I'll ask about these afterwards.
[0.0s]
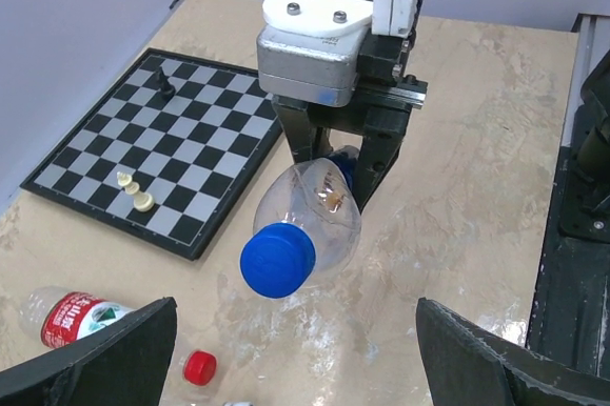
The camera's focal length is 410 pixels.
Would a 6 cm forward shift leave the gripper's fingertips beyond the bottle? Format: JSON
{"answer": false}
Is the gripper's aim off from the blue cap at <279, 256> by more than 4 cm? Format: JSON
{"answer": false}
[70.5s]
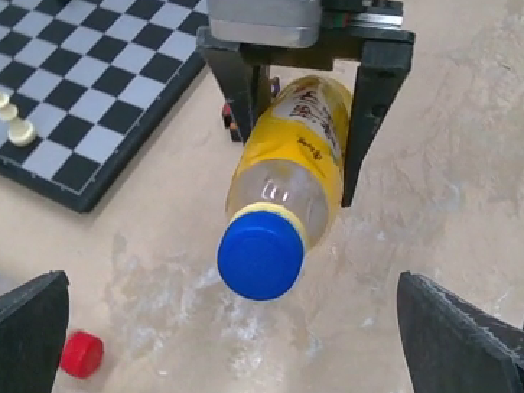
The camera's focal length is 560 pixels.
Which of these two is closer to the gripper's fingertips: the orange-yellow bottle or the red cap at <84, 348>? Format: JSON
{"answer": "orange-yellow bottle"}
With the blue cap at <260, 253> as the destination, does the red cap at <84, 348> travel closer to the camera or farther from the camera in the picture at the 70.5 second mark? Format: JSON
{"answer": "closer"}
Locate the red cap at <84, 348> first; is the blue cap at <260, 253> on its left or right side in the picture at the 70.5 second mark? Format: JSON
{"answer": "right"}
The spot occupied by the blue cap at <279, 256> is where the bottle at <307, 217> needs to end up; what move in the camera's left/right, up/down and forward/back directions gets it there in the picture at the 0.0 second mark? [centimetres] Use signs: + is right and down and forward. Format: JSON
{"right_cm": -1.2, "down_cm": 2.0, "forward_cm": -4.0}
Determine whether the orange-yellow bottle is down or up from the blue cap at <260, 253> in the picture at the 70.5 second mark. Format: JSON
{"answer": "up"}
